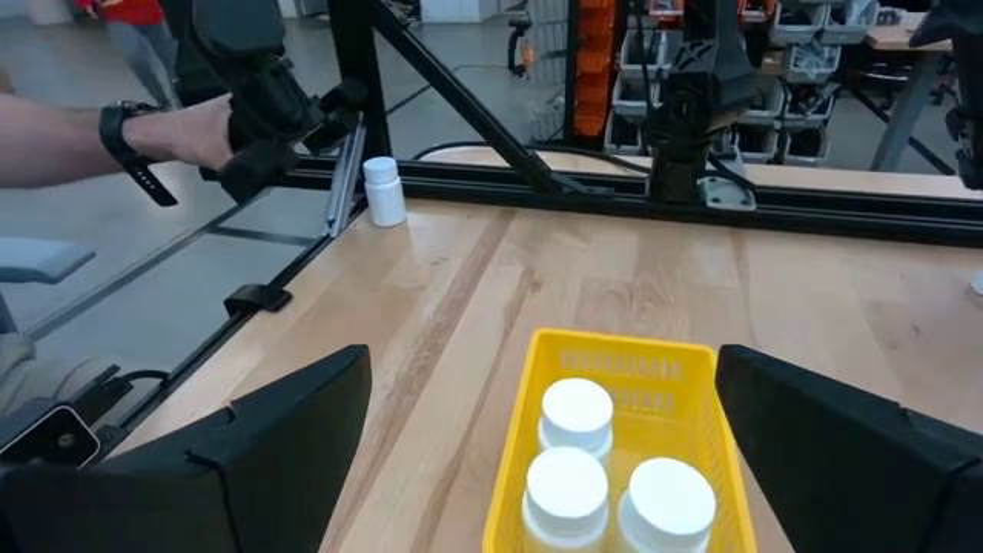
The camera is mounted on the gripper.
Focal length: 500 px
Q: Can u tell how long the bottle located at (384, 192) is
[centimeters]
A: 7.8cm
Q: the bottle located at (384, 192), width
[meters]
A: 0.041m
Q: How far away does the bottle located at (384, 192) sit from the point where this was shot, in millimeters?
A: 550mm
